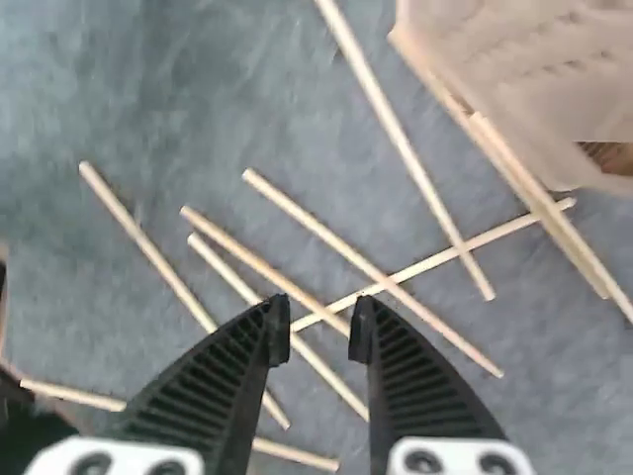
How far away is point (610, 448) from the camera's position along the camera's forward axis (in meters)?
0.293

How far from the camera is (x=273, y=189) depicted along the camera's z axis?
0.245 meters

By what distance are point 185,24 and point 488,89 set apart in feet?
0.501

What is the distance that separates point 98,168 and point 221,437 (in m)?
0.200

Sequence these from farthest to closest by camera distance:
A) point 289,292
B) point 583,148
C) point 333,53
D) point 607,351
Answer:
point 607,351, point 289,292, point 333,53, point 583,148

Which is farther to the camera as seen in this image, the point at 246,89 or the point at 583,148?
the point at 246,89

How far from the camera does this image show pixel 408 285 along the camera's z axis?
0.262 m

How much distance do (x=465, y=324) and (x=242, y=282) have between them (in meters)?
0.135

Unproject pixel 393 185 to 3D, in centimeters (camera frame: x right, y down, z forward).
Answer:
(3.7, -2.9, 25.0)

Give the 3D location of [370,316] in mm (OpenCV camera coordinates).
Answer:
(12, 21, 118)

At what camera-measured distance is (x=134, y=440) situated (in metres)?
0.080

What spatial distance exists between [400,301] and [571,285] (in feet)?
0.338

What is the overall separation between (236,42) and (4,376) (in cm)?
23.0

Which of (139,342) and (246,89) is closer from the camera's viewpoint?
(246,89)

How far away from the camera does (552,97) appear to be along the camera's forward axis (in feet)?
0.549

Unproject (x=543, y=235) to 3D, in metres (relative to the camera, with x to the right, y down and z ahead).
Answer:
(0.126, -0.002, 0.260)

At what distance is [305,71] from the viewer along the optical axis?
9.25 inches

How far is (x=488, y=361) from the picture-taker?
0.899 feet

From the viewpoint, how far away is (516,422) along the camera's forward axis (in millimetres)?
285

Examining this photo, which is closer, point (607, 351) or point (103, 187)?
point (103, 187)

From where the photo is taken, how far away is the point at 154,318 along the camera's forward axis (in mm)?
257

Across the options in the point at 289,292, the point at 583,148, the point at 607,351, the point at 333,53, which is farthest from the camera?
the point at 607,351

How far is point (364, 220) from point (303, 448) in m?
0.149
